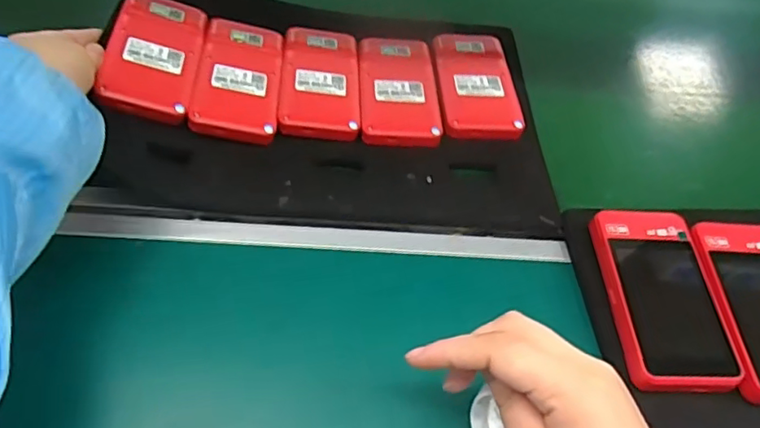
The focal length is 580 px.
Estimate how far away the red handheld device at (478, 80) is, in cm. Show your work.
Opposite edges: (478, 35), (478, 138)
True size ≈ 8.6 cm
Size in pixels = 138 − 35 = 103 px
Depth = focal length × true size / size in pixels = 580 × 8.6 / 103 = 48.4 cm
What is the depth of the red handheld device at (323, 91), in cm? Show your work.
Opposite edges: (319, 29), (319, 138)
True size ≈ 8.7 cm
Size in pixels = 138 − 29 = 109 px
Depth = focal length × true size / size in pixels = 580 × 8.7 / 109 = 46.3 cm
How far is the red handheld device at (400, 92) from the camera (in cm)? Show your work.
Opposite edges: (401, 39), (401, 146)
True size ≈ 8.7 cm
Size in pixels = 146 − 39 = 107 px
Depth = focal length × true size / size in pixels = 580 × 8.7 / 107 = 47.2 cm
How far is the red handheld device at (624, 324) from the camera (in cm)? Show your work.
Opposite edges: (633, 211), (692, 391)
True size ≈ 11.7 cm
Size in pixels = √((692 − 633)² + (391 − 211)²) = 189 px
Depth = focal length × true size / size in pixels = 580 × 11.7 / 189 = 35.9 cm
